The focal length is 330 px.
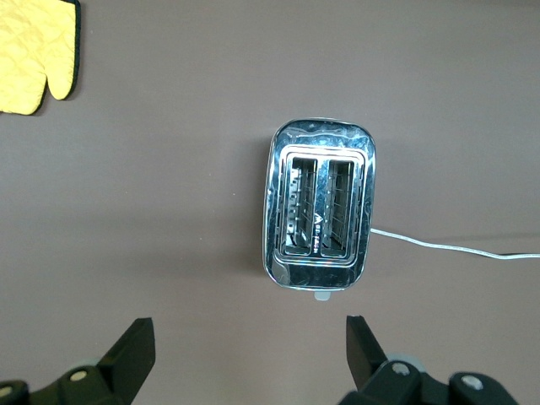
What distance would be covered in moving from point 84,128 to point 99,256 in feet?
0.838

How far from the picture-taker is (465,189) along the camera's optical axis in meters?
0.654

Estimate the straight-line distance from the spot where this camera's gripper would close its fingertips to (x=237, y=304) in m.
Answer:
0.530

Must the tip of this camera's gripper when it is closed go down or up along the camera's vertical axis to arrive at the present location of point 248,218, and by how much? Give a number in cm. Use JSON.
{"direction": "up", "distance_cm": 3.0}

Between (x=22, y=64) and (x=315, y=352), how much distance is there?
800 mm

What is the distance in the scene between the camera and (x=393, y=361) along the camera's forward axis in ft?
0.361

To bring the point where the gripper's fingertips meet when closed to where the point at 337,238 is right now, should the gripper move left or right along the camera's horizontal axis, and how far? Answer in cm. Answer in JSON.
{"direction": "right", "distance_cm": 11.6}

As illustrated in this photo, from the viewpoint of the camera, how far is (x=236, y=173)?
64.4 cm

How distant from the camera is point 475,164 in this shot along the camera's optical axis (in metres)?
0.650

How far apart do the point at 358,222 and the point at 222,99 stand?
0.354 m

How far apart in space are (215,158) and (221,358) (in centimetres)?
41.5

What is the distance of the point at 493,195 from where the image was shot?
65.6cm

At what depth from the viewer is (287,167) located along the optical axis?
464 millimetres

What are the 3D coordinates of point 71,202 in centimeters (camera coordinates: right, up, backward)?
(-39.8, 0.4, -64.3)

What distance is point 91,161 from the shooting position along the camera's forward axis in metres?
0.637

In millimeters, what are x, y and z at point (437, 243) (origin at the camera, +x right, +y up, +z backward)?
(338, -81, -664)

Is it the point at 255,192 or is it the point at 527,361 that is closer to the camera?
the point at 255,192

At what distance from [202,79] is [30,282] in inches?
21.07

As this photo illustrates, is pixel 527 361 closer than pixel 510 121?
No

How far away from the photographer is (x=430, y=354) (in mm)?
688

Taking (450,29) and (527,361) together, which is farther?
(527,361)

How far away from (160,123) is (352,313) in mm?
544

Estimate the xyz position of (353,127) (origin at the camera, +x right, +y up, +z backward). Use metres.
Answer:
(0.116, 0.108, -0.461)

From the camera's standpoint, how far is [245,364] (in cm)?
68.4

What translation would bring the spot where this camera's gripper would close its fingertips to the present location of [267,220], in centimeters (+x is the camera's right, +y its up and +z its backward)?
(0.4, 3.6, -30.8)
